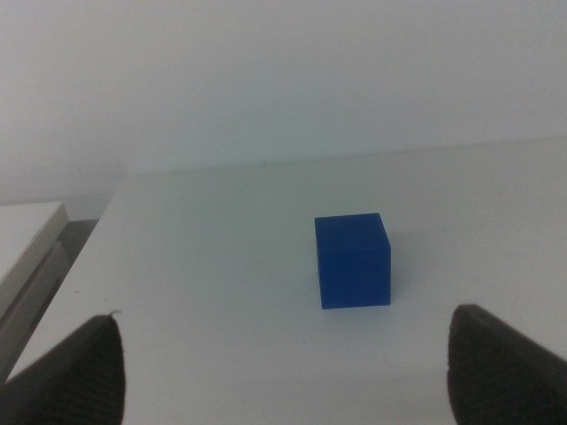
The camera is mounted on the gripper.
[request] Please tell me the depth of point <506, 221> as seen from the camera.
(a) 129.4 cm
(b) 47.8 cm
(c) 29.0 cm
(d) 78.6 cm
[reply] (b) 47.8 cm
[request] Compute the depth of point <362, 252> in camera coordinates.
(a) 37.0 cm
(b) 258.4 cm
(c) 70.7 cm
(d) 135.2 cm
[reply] (a) 37.0 cm
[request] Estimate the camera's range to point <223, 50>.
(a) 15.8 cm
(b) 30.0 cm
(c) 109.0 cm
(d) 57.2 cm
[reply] (d) 57.2 cm
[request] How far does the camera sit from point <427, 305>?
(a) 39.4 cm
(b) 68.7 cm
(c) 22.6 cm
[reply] (a) 39.4 cm
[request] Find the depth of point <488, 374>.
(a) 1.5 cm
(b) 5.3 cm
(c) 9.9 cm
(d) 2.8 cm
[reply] (c) 9.9 cm
